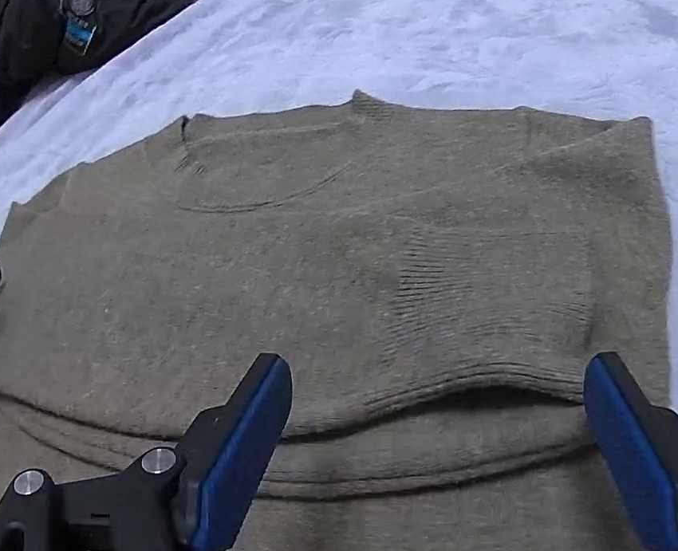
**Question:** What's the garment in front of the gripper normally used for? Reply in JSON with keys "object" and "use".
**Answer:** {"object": "sweater", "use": "worn on the upper body to keep warm"}

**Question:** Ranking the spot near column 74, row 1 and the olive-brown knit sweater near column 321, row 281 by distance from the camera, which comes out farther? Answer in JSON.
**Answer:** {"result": "spot near column 74, row 1"}

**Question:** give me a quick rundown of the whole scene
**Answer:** A brownish knit garment with a round neckline and ribbed trim lies partly folded on a pale lilac, soft-looking cloth surface. Two gripper fingers reach in from the bottom of the frame, one on each side. Part of a black object with a small blue marking shows in the top left corner.

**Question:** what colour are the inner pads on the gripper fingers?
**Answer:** Dark blue

